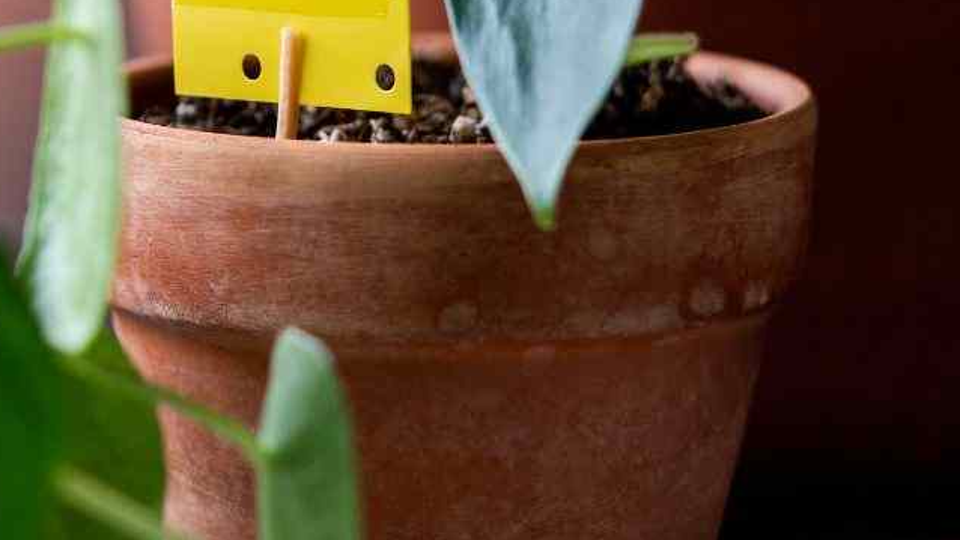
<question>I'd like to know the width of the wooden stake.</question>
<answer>0.004 metres</answer>
